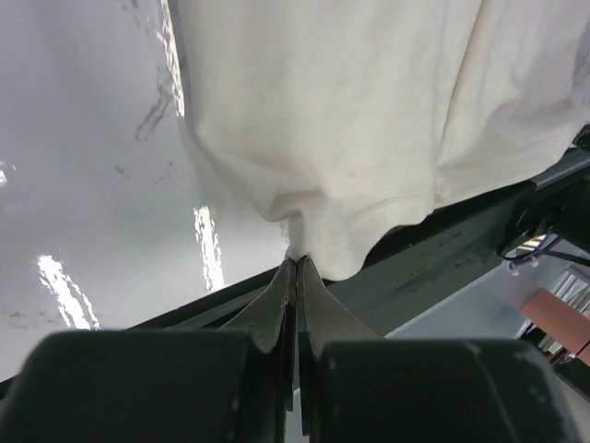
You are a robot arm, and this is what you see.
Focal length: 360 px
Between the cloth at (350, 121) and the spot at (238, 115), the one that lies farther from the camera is the cloth at (350, 121).
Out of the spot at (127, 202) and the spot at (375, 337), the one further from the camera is the spot at (127, 202).
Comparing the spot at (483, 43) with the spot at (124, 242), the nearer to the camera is the spot at (124, 242).
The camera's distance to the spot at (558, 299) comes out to 0.653 m.
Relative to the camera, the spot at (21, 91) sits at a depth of 0.096 m.
